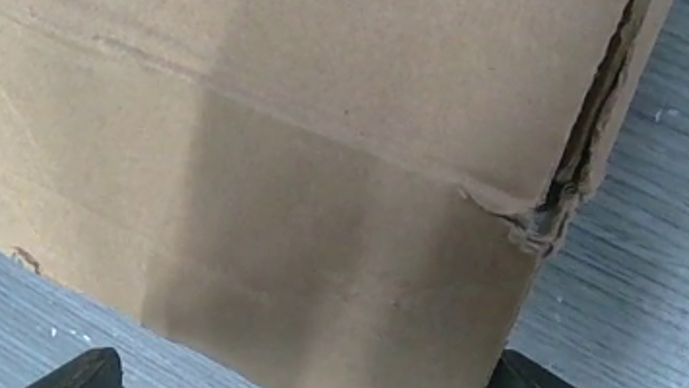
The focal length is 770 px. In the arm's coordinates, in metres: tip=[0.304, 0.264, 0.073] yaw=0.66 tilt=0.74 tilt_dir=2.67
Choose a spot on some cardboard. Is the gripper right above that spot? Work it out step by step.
Cardboard: pixel (274, 70)
Spot straight below the gripper: (294, 360)
Offset right in the picture ≈ 0.006 m, ignoring height (the point only appears left of the landing spot because of the viewpoint)
Offset up in the picture ≈ 0.054 m
Picture right, in the arm's axes = (cos(yaw), sin(yaw)) = (cos(0.66), sin(0.66)) = (0.790, 0.613)
Picture up, in the arm's axes = (-sin(yaw), cos(yaw)) = (-0.613, 0.790)
Move = offset right × picture right + offset up × picture up = 0.006 × (0.790, 0.613) + 0.054 × (-0.613, 0.790) = (-0.028, 0.046) m
Target = tip + move = (0.304, 0.264) + (-0.028, 0.046) = (0.276, 0.310) m
Distance to move = √((-0.028)² + 0.046²) = 0.054 m
Lined up (within 0.02 m)? 0.054 ≥ 0.02, so no
